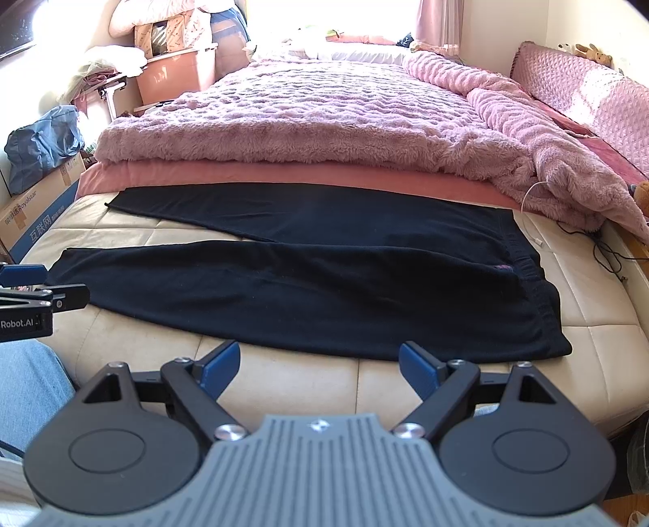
Input: Estimate the depth separation of the spot at (x=180, y=53) relative to the spot at (x=412, y=491).
Output: 144.8 centimetres.
Input: what depth is the spot at (x=279, y=301) at
Output: 40.7 centimetres.
Input: What's the range from the camera to the spot at (x=430, y=134)?
Output: 66.7 centimetres.
Input: How far is the spot at (x=508, y=168) from the spot at (x=450, y=31)?
Output: 199.1 centimetres.
